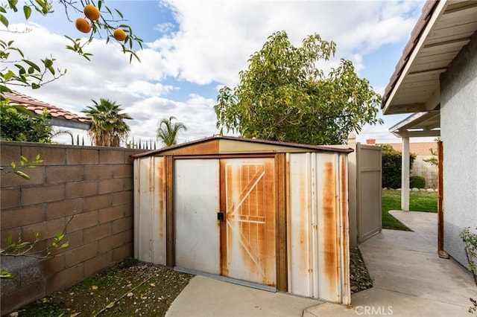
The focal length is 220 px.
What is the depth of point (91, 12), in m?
1.41
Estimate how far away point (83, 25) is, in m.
1.45
